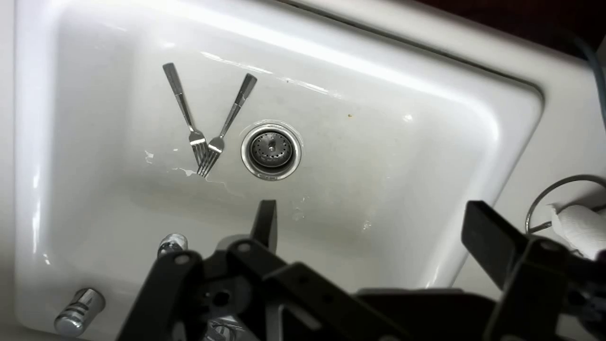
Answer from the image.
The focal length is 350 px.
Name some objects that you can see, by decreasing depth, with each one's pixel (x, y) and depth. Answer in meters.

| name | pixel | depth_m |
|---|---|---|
| metal sink strainer | [270, 151] | 0.659 |
| silver fork | [216, 146] | 0.657 |
| silver fork | [198, 142] | 0.651 |
| white sink | [396, 138] | 0.598 |
| white paper towel roll | [584, 228] | 0.466 |

